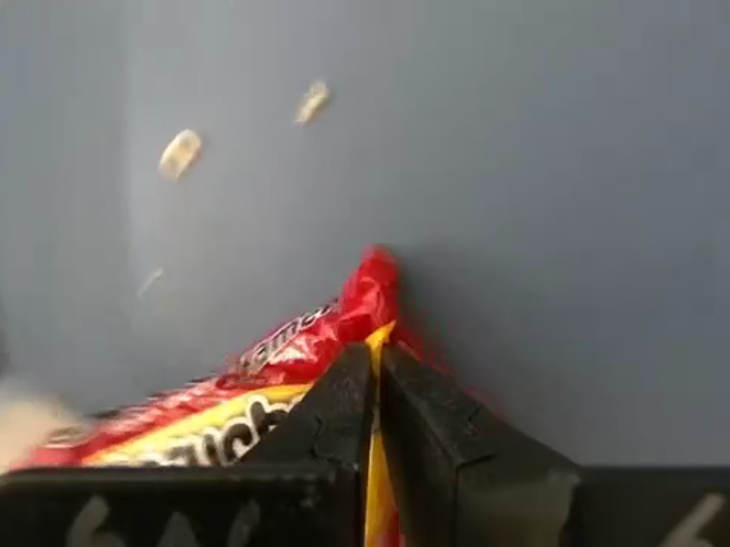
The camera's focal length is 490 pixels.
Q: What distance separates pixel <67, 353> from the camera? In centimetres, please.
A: 18.3
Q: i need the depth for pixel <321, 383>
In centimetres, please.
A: 8.3
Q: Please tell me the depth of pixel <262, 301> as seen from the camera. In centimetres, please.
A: 13.9
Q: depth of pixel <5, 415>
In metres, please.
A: 0.199
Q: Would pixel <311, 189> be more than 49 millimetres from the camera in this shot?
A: yes
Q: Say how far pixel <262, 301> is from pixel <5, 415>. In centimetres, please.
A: 14.9
